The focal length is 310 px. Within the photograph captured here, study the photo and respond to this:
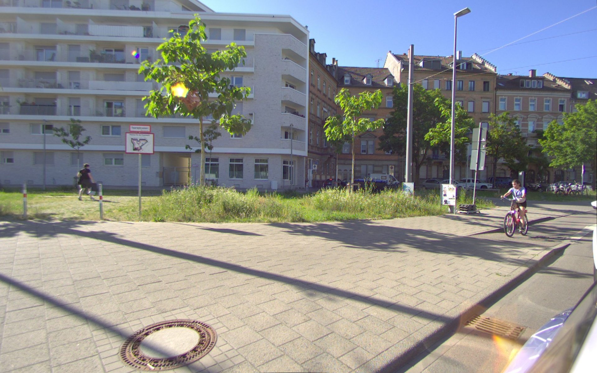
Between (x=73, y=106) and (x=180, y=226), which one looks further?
(x=73, y=106)

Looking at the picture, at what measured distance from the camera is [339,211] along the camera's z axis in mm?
11443

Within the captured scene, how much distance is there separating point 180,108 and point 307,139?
1110 inches

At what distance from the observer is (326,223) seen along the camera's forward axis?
8984mm

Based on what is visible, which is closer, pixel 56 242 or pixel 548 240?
pixel 56 242

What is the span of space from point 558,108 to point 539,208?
4789 cm

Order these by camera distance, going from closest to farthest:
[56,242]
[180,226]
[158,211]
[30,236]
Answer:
1. [56,242]
2. [30,236]
3. [180,226]
4. [158,211]

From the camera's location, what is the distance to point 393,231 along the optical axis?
26.7 ft

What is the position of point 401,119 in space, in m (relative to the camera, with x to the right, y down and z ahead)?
(11.14, -6.33, 32.06)

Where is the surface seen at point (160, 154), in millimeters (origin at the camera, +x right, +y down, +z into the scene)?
(-15024, -2999, 34515)

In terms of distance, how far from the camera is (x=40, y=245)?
5.49 m

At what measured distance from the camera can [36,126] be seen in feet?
110

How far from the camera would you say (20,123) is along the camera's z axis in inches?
1311

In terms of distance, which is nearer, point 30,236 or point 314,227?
point 30,236

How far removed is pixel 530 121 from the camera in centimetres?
5106

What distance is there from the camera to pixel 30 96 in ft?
111

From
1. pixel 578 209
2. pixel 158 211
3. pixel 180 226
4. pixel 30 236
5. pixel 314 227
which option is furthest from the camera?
pixel 578 209

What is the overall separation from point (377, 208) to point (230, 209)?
18.1ft

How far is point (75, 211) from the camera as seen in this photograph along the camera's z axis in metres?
9.99

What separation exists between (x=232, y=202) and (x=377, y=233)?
15.4ft

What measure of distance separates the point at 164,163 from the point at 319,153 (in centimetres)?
1950

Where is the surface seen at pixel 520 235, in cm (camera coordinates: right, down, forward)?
(657, 146, 896)

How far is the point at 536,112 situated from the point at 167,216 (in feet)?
202
